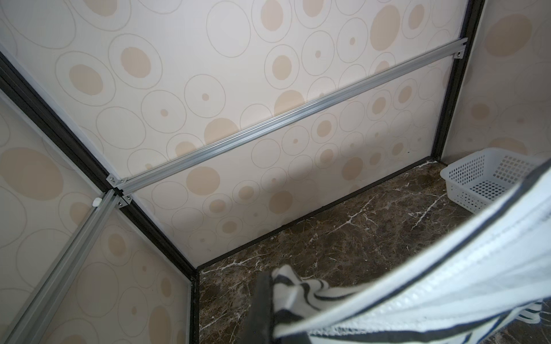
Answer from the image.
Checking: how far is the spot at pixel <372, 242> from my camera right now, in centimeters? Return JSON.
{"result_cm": 66.1}

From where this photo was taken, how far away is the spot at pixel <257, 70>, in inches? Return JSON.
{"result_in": 20.4}

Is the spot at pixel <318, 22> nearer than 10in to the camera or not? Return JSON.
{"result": false}

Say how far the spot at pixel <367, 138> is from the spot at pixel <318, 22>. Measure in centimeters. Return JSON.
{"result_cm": 43.8}

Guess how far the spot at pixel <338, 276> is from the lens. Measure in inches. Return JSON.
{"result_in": 23.9}

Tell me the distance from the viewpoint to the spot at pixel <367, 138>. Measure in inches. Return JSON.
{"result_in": 30.1}

